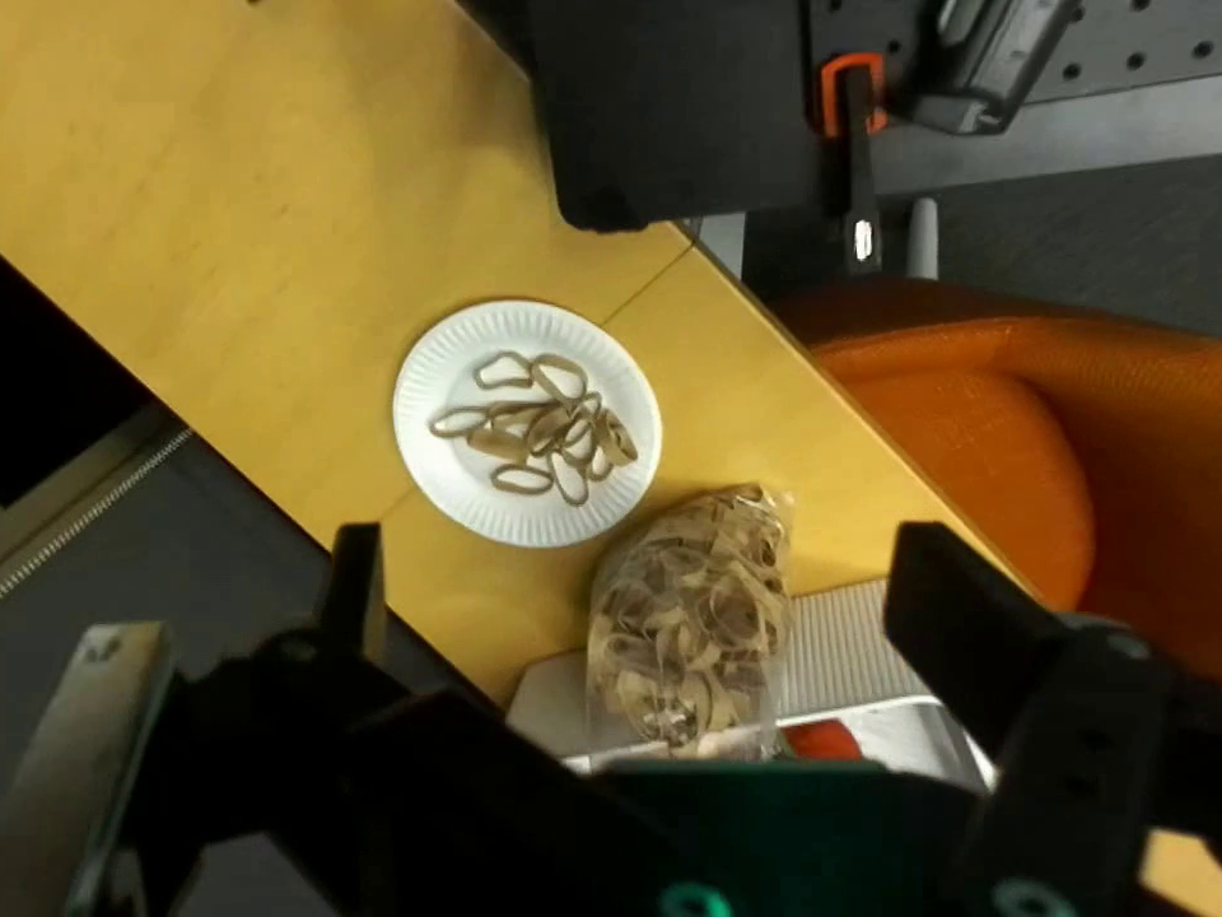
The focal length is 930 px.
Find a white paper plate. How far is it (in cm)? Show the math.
Pixel: (437, 476)
Edge pixels: (404, 363), (650, 486)
Size in the image = √((650 - 404)² + (486 - 363)²) = 275 px
True size ≈ 23.1 cm
Depth = focal length · true size / size in the image = 930 · 23.1 / 275 = 78.1 cm
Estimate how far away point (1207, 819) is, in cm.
10.9
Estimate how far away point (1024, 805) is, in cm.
8.0
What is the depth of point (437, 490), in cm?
84.1
